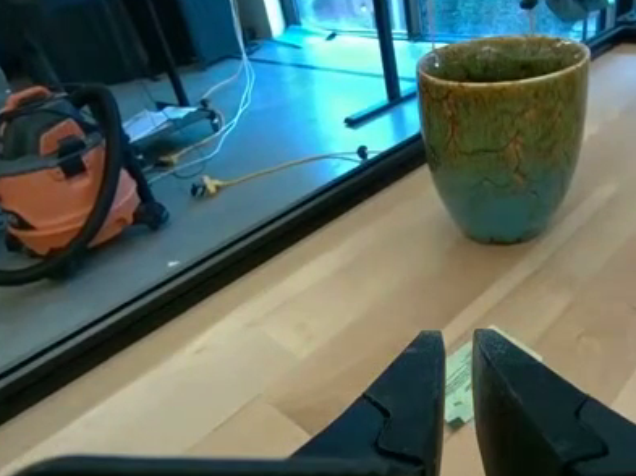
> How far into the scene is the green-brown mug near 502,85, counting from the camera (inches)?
10.6
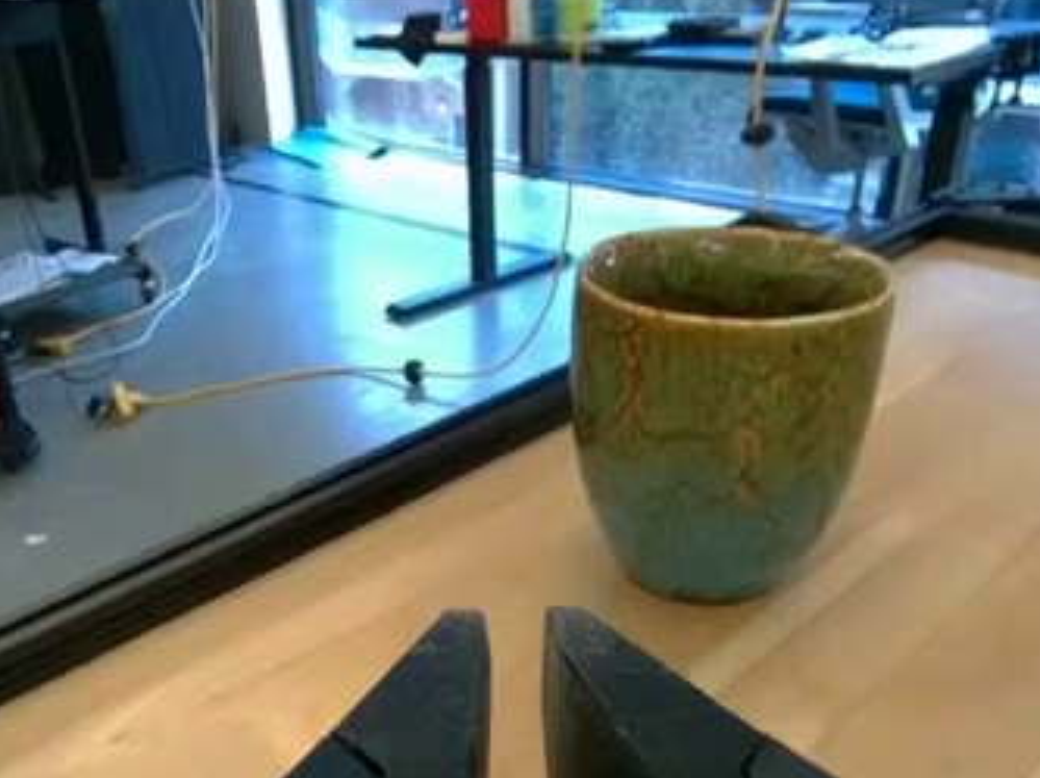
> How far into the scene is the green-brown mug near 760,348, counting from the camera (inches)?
11.4
